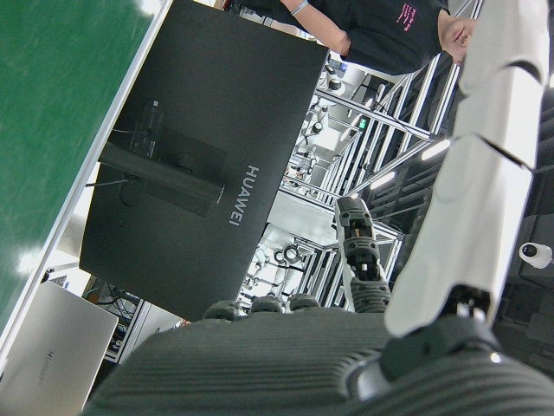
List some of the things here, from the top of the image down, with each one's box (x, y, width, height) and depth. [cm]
black computer monitor: [81, 1, 246, 319], 65.6 cm
silver laptop: [0, 282, 118, 134], 78.7 cm

